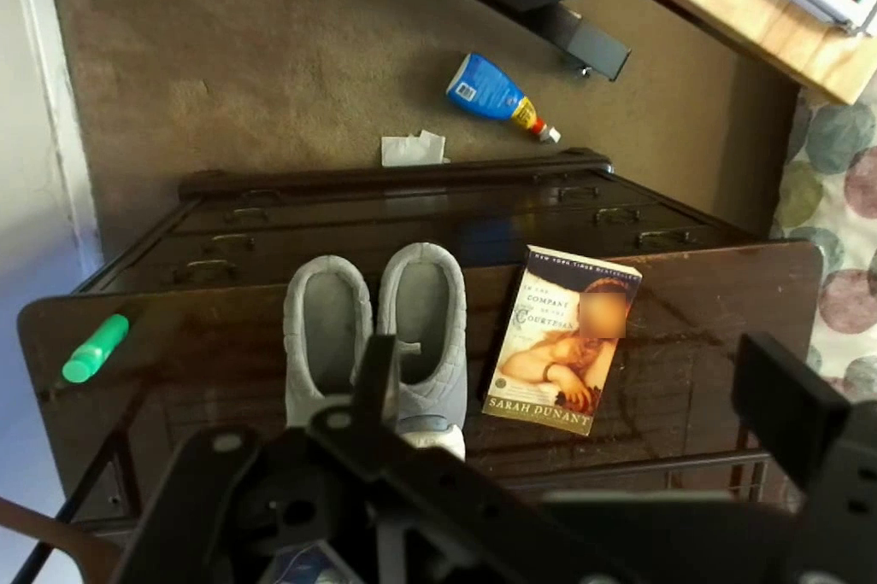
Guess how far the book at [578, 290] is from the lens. 69.6 centimetres.
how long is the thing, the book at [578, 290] 20.7 centimetres.
